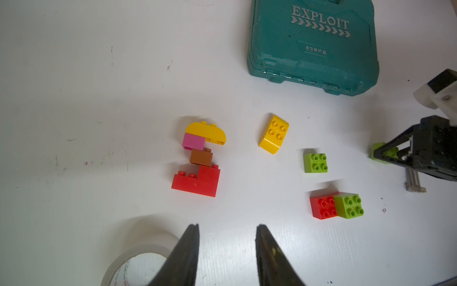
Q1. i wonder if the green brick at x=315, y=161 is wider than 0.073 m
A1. no

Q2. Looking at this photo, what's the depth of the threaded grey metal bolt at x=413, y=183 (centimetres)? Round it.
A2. 31 cm

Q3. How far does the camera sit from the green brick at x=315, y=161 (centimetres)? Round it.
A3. 28 cm

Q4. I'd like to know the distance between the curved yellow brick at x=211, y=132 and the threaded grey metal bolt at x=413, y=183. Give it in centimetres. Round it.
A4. 40 cm

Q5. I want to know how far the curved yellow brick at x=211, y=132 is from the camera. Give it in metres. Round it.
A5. 0.25 m

